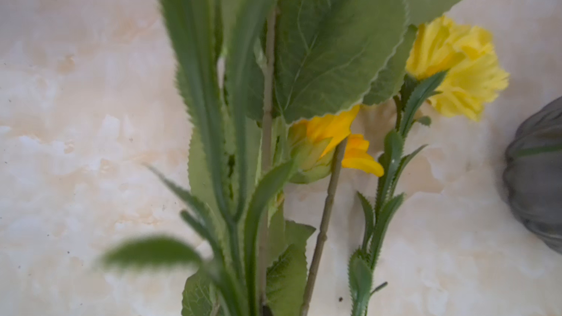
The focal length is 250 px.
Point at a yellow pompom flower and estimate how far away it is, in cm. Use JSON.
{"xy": [454, 47], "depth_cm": 13.2}
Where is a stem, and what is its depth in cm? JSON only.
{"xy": [342, 145], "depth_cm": 12.8}
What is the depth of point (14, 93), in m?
0.18
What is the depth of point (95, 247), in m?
0.17
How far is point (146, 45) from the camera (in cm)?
18.5
